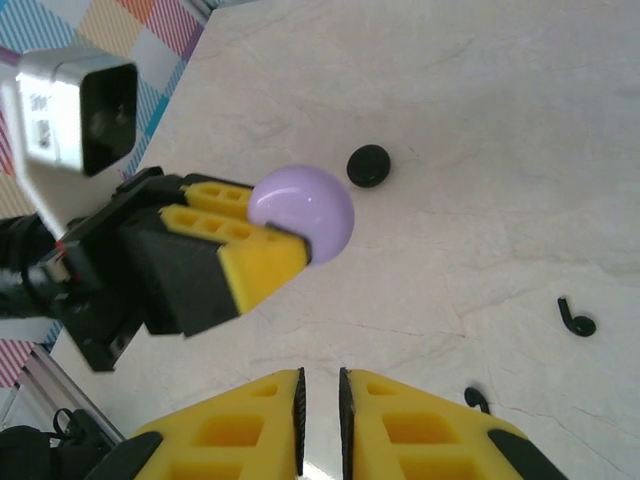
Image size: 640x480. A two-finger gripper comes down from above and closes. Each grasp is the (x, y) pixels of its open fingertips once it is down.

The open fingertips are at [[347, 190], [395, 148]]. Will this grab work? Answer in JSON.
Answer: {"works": true}

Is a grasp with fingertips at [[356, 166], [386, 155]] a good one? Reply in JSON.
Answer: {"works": false, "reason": "too_narrow"}

